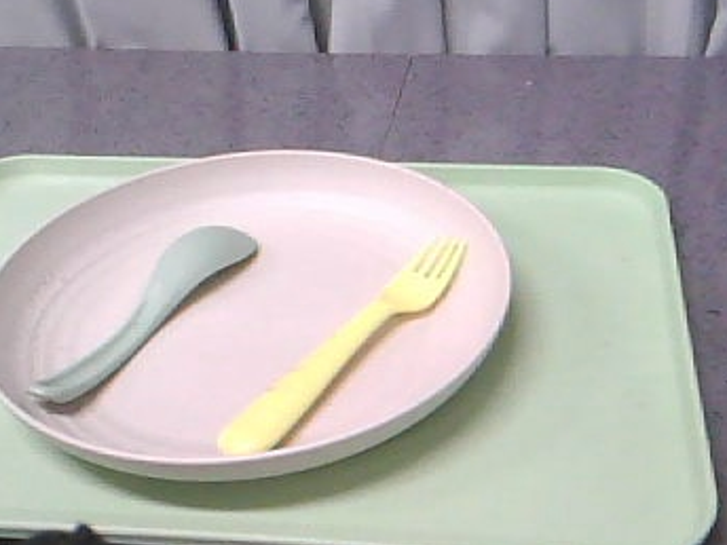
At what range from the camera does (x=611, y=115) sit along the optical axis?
62.9cm

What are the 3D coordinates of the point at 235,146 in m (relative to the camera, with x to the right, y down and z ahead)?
(-0.075, -0.074, 0.622)

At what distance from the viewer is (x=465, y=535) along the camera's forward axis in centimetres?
35.9

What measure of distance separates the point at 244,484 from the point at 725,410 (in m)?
0.191

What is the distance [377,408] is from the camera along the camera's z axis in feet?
1.366

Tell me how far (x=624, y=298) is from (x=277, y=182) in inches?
7.30

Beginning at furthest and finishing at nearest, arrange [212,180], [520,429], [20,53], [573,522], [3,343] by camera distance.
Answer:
[20,53]
[212,180]
[3,343]
[520,429]
[573,522]

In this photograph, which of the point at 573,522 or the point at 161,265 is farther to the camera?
the point at 161,265

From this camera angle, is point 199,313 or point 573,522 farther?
point 199,313

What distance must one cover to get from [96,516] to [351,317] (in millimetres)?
144

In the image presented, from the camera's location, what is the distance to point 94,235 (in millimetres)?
505

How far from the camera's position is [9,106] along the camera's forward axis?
26.97 inches

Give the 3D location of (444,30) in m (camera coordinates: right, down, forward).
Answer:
(0.056, -0.165, 0.717)

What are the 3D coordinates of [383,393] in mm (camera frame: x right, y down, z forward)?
(8, 50, 424)

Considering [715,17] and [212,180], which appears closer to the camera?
[212,180]

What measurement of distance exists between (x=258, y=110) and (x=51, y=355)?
10.01 inches

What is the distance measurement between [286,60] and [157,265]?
0.275 metres

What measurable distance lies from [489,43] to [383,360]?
33.9 centimetres

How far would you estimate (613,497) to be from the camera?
36.9 cm

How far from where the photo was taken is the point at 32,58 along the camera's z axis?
29.53 inches

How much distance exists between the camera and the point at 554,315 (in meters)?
0.461

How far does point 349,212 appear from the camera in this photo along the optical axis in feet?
1.733

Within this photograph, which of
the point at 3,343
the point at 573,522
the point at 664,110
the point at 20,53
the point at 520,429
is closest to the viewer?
the point at 573,522
